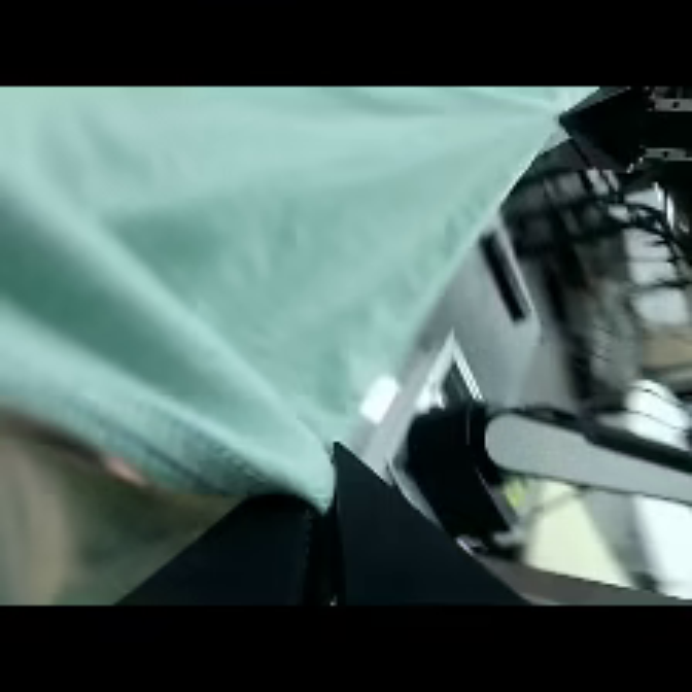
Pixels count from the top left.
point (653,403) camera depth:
1792 millimeters
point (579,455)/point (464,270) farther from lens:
Point (464,270)
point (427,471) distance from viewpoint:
770 millimeters
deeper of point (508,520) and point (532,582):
Point (508,520)
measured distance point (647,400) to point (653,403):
42 millimeters
